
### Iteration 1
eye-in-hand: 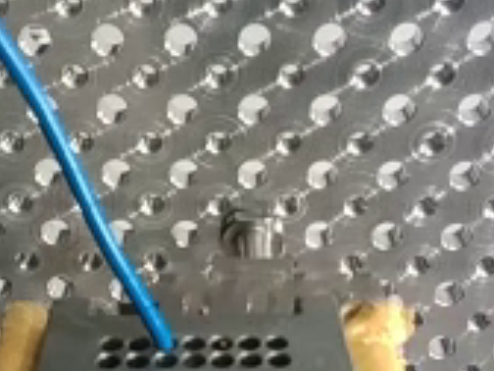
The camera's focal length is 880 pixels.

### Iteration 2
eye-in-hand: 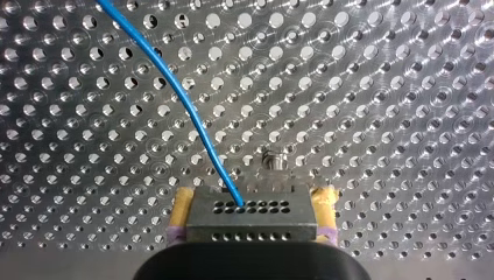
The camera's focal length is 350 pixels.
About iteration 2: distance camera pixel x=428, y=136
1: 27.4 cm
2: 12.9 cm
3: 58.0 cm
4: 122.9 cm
1

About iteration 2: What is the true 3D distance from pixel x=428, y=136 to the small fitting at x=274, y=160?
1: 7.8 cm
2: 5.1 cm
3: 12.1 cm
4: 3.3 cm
3

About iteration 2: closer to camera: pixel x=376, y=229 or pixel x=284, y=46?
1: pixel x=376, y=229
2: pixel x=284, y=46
2

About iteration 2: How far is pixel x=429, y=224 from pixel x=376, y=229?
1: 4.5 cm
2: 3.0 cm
1

